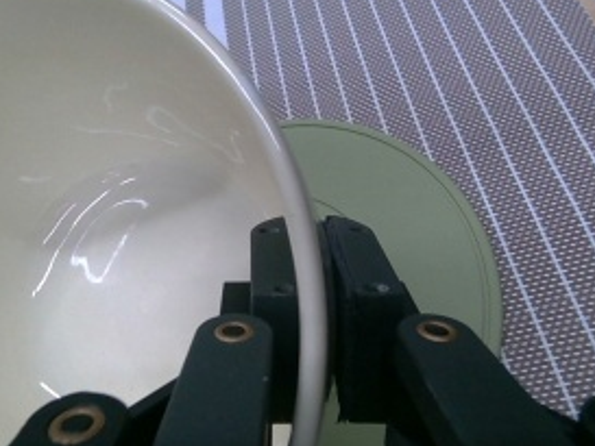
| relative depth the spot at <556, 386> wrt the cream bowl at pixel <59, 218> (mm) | -24 |
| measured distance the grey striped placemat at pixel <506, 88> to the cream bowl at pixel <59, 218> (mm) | 181 |
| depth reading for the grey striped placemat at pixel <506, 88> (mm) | 195 |
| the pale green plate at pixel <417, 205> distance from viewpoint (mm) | 178 |
